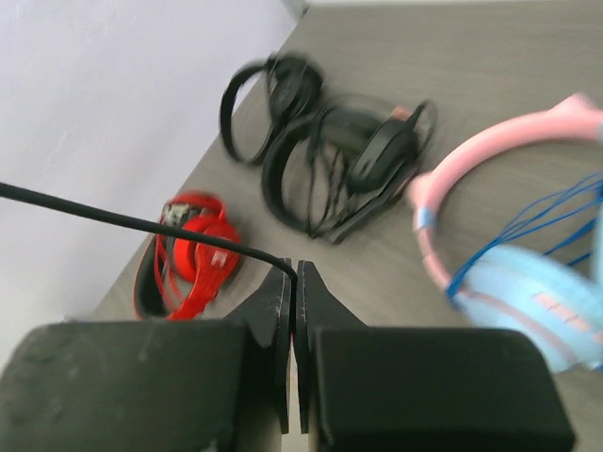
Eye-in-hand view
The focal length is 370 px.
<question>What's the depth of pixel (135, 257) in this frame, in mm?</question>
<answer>around 627 mm</answer>
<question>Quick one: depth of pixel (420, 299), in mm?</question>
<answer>around 328 mm</answer>
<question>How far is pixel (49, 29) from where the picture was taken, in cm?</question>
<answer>around 49.6 cm</answer>
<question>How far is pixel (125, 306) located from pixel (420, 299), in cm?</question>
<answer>around 46.4 cm</answer>
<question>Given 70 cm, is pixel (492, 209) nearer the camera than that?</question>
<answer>yes</answer>
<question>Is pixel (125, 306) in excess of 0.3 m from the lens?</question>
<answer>yes</answer>
